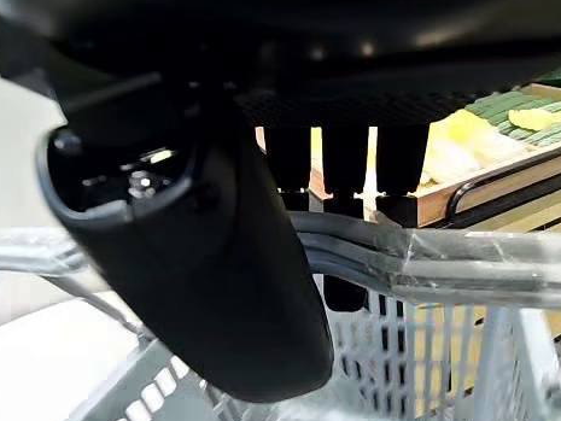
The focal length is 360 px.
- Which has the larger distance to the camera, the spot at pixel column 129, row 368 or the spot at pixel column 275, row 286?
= spot at pixel column 129, row 368
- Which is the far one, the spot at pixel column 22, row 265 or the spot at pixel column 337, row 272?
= spot at pixel column 22, row 265
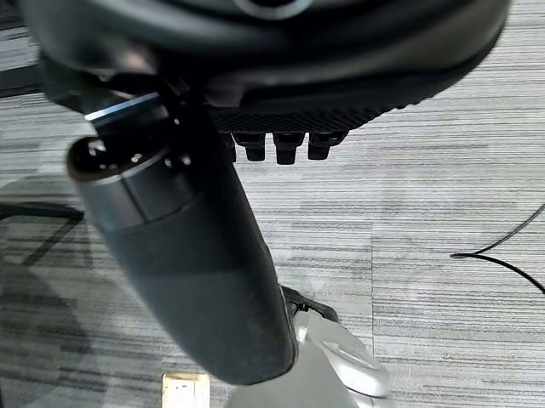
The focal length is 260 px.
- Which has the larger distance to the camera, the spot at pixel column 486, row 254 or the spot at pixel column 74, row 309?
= spot at pixel column 74, row 309
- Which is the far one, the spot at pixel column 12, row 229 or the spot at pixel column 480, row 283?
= spot at pixel column 12, row 229
